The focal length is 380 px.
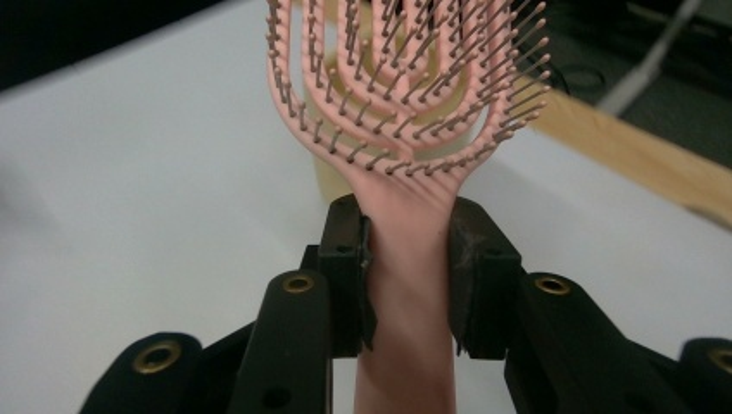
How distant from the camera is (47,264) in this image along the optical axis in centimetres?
25.8

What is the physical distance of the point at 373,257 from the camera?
0.290 ft

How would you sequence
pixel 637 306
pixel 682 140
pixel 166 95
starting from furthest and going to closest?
pixel 682 140
pixel 166 95
pixel 637 306

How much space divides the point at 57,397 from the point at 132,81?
30.0cm

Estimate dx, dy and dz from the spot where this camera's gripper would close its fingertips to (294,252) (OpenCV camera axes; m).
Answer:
(-0.059, 0.026, 0.153)

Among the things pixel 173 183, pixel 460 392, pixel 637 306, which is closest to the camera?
pixel 460 392

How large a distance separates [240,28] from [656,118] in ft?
4.577

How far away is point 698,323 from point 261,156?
0.333m

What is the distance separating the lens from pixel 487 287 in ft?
0.240

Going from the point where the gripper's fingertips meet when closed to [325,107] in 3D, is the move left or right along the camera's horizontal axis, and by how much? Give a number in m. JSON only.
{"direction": "left", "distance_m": 0.018}

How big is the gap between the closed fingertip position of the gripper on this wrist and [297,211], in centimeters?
18.5

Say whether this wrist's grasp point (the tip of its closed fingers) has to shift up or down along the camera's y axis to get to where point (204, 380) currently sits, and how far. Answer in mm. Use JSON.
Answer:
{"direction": "down", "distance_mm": 21}

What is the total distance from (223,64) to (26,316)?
284 millimetres

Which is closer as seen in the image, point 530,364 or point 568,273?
point 530,364

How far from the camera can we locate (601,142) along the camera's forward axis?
0.362 meters

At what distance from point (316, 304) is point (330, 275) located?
10mm

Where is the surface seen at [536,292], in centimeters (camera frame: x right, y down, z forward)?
(3.1, 1.6, 6.8)

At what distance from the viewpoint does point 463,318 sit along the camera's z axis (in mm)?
79

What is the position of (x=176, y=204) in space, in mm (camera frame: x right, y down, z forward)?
(-146, -2, 290)

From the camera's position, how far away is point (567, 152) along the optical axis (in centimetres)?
32.6

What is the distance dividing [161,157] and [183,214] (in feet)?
0.230

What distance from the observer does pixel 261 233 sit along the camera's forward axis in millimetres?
275

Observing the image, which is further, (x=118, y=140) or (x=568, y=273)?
(x=118, y=140)

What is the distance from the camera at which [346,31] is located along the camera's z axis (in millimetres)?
80

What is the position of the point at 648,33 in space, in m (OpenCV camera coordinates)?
(1.161, -0.710, 1.528)

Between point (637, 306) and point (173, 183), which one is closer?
point (637, 306)

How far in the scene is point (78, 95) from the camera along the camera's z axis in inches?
14.52
